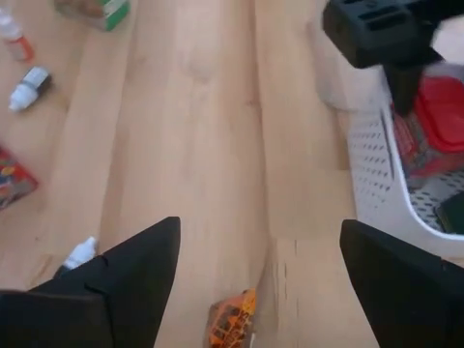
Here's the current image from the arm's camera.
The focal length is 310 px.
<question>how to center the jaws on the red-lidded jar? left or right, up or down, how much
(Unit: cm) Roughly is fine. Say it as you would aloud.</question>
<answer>Right: thirteen centimetres and up: zero centimetres.</answer>
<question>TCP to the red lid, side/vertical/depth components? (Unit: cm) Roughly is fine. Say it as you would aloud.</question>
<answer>Right: fourteen centimetres, up: two centimetres and forward: fourteen centimetres.</answer>
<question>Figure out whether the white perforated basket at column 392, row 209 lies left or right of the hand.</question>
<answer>Right.</answer>
